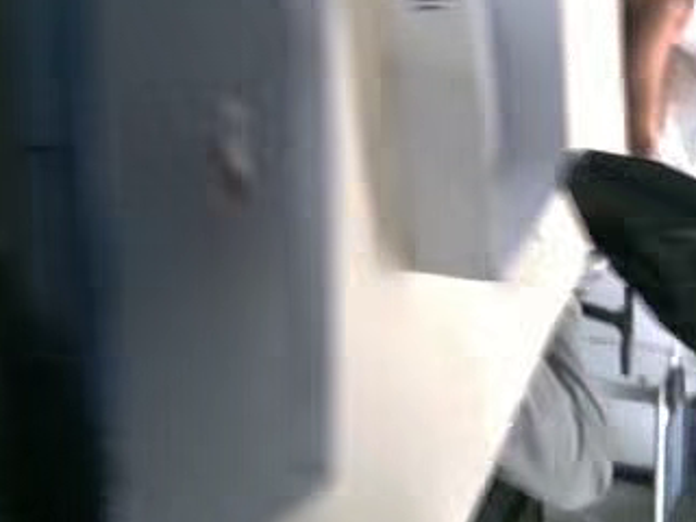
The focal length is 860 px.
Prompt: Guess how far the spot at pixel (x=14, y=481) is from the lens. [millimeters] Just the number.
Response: 73

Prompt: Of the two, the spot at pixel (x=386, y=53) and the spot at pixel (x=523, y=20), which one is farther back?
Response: spot at pixel (x=523, y=20)

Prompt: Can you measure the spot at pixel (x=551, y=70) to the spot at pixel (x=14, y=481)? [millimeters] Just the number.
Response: 271

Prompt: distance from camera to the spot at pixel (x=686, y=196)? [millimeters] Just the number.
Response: 194

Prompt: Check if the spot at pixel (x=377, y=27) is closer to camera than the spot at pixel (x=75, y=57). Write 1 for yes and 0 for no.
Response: 0

